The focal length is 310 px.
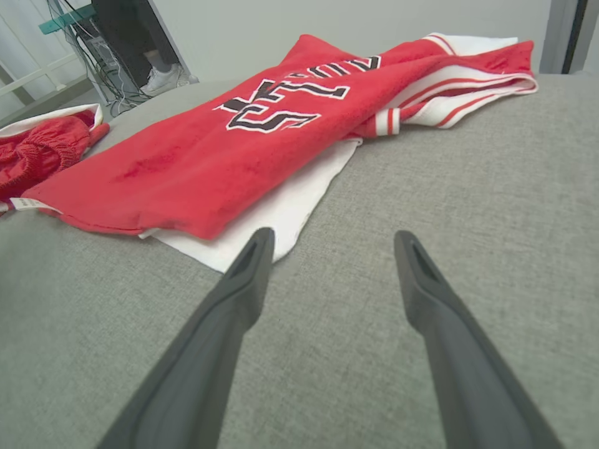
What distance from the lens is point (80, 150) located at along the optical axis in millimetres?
376

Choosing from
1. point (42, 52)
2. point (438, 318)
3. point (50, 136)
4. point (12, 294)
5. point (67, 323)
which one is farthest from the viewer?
point (42, 52)

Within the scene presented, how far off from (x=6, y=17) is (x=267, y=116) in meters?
3.133

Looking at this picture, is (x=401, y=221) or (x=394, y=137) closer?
(x=401, y=221)

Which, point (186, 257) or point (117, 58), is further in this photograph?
point (117, 58)

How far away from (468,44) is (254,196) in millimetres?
252

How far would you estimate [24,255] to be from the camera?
26.2 cm

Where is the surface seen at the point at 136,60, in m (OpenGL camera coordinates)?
(-0.861, 0.876, -1.693)

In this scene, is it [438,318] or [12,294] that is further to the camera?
[12,294]

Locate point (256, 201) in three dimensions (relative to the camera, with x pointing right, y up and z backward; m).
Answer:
(-0.028, 0.015, -0.204)

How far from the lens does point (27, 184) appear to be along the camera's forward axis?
1.136 ft

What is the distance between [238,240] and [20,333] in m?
0.147

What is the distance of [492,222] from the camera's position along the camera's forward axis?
0.137m

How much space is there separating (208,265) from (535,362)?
15.8cm

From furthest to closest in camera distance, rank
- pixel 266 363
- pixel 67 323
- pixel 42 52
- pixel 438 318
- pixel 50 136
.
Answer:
pixel 42 52 → pixel 50 136 → pixel 67 323 → pixel 266 363 → pixel 438 318

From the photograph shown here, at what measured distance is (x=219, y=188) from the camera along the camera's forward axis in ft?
0.626

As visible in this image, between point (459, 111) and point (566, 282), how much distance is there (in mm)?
139

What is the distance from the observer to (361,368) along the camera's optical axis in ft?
0.372

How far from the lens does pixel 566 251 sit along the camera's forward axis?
116 millimetres

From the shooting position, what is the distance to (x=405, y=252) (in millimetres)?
93

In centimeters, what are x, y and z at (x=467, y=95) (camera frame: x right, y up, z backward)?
(12.7, 9.9, -21.7)

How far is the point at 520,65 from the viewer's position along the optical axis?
0.237 meters

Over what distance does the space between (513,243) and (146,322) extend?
18.4 centimetres
